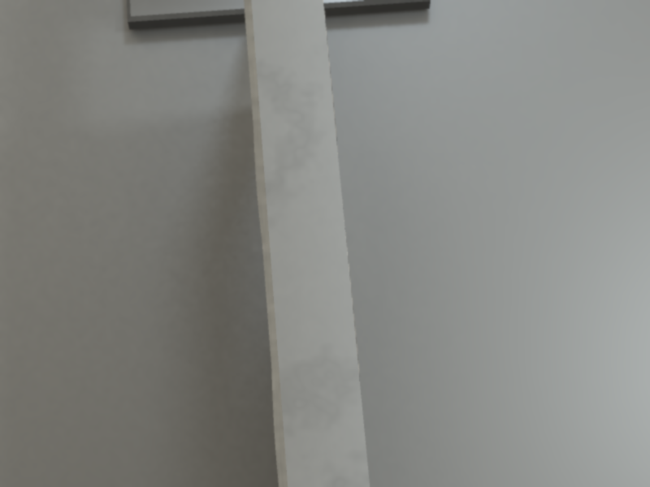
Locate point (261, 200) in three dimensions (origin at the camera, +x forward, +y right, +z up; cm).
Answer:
(58.3, -2.6, 1.8)

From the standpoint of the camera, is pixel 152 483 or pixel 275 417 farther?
pixel 152 483

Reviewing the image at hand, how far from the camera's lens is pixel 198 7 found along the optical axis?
75.8cm

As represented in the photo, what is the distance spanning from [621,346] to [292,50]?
245mm

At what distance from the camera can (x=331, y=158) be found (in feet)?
1.791

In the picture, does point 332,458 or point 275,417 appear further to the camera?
point 275,417

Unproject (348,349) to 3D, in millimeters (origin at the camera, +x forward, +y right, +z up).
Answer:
(518, 9, -38)

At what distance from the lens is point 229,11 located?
2.487 feet

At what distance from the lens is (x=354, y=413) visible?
0.509 m

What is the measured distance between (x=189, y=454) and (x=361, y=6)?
0.831 feet

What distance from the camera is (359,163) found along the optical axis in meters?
0.738

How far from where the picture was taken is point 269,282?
558 millimetres

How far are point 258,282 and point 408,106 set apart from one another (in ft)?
0.405

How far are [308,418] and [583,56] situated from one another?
333mm

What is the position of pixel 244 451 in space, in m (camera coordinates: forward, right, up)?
(0.681, -0.038, -0.098)

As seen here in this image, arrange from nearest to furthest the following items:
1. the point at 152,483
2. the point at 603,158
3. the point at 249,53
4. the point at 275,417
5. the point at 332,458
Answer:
the point at 332,458 → the point at 275,417 → the point at 249,53 → the point at 152,483 → the point at 603,158

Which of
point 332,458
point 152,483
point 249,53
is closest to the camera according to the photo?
point 332,458

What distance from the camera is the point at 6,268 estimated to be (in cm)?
71.5

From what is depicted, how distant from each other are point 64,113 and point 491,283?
0.777 feet

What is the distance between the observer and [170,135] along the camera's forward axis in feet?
2.438

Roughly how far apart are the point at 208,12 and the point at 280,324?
284mm

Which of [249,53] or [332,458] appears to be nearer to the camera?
[332,458]

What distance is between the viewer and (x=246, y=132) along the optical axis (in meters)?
0.744
